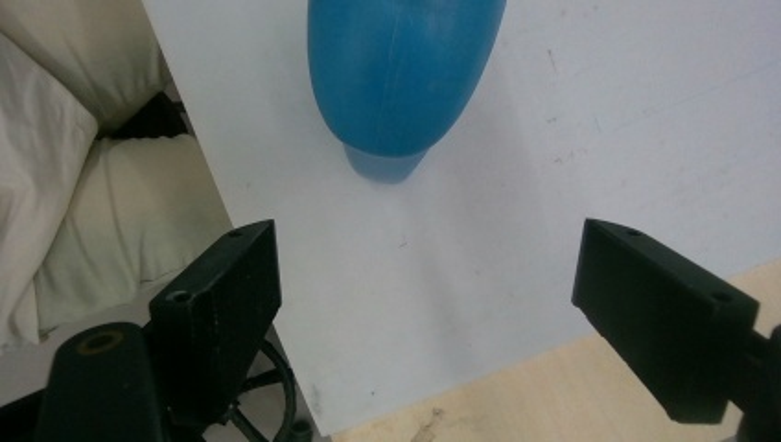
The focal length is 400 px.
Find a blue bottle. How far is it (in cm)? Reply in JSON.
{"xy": [400, 50], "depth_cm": 9.7}
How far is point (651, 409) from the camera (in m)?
0.270
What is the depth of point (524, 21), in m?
0.262
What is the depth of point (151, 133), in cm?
47.3
